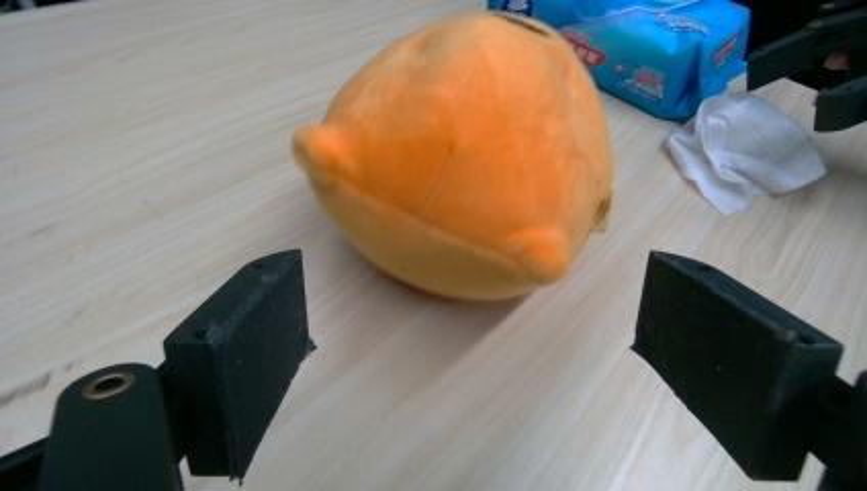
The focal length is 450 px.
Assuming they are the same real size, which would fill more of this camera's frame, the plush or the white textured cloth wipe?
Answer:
the plush
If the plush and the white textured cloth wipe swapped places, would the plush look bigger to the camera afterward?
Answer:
no
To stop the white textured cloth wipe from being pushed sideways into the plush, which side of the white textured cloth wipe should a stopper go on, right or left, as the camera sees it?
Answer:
left
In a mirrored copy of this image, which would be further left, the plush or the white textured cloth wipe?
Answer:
the white textured cloth wipe
